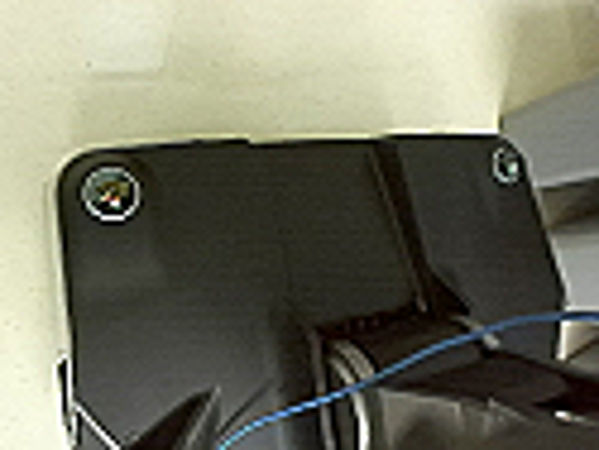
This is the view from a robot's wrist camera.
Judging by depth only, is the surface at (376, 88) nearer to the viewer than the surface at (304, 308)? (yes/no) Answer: no
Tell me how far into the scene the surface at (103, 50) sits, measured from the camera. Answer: 0.72 metres
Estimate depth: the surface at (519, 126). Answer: 1.04 metres
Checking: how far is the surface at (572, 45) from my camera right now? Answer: 1.23 metres
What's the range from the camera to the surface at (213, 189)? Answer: 0.47 metres
